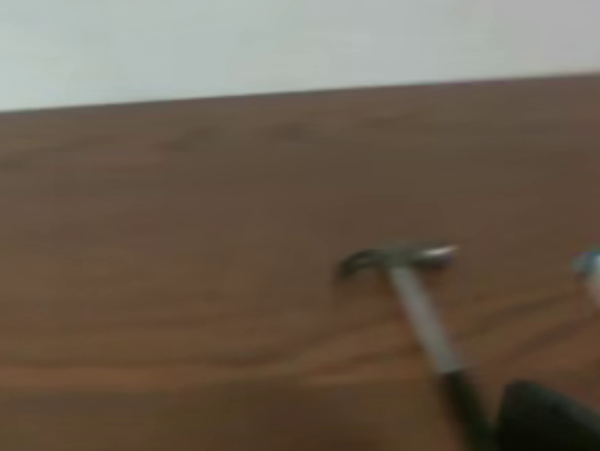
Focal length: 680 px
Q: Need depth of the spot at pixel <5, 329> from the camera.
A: 346 mm
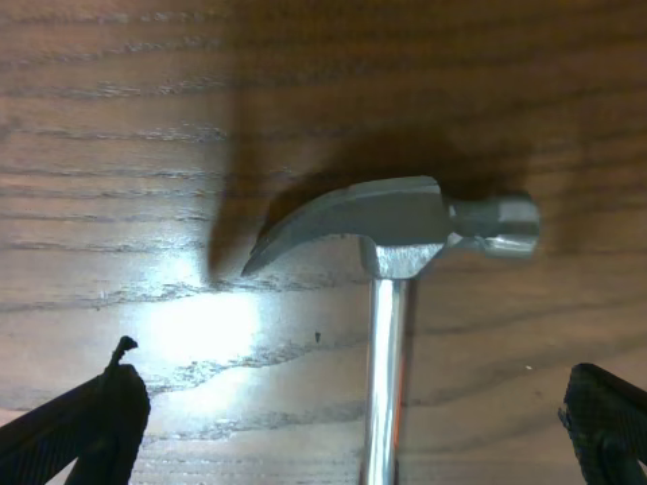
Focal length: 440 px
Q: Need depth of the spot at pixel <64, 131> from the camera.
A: 107 mm
